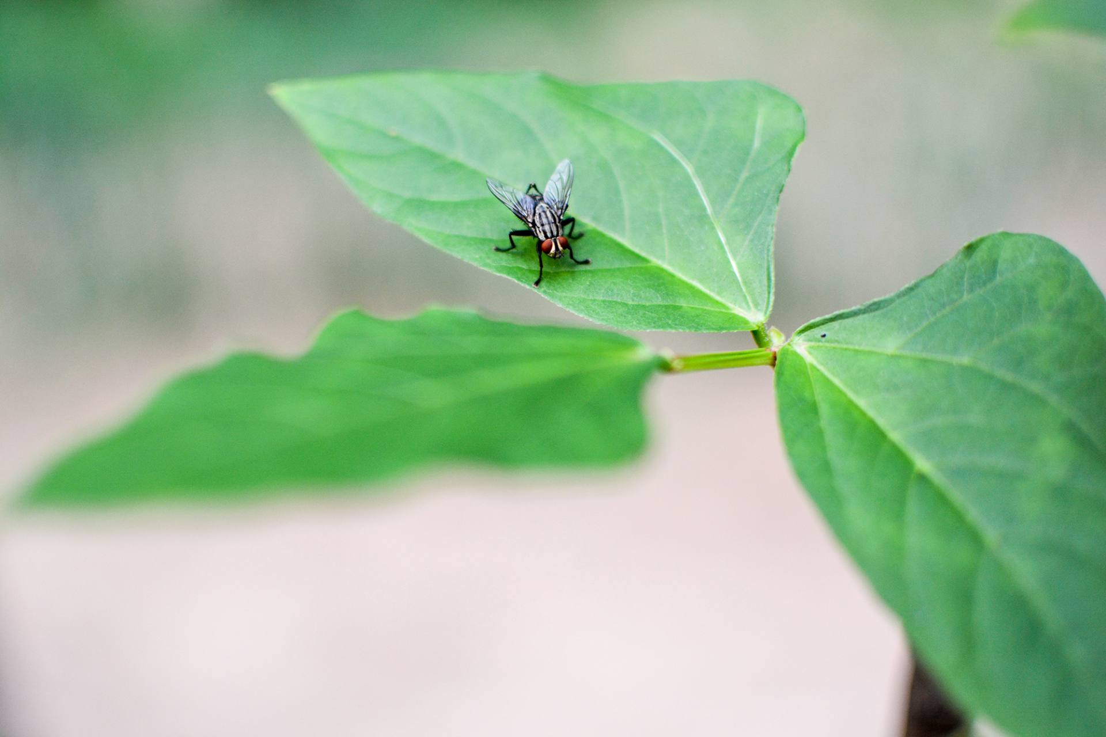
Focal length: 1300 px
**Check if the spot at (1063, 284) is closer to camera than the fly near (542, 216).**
yes

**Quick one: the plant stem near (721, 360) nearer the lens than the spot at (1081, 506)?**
no

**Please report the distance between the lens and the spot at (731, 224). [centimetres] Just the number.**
16.2

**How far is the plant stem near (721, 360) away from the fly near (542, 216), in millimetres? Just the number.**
35

